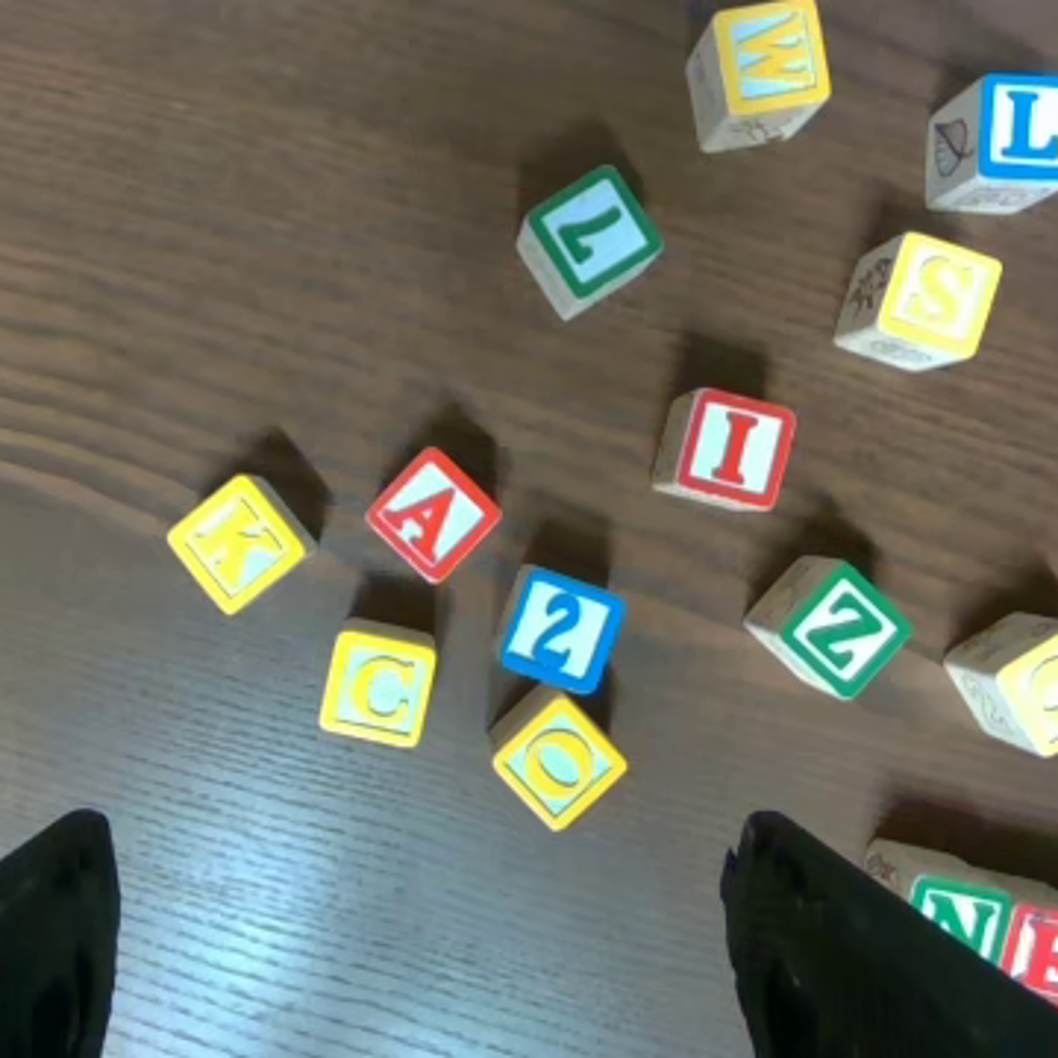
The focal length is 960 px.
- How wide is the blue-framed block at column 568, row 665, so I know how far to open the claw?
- 3.2 cm
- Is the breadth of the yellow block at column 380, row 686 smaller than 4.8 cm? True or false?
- true
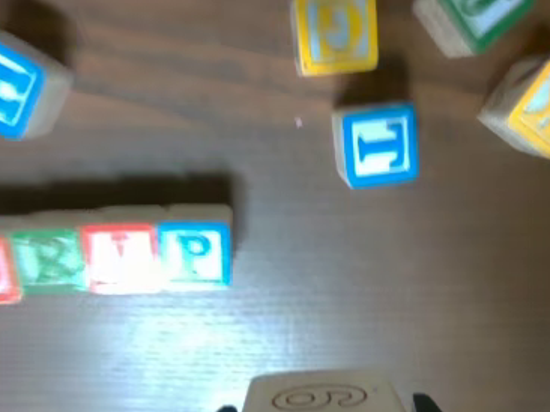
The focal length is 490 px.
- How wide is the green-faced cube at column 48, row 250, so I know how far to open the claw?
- 2.8 cm
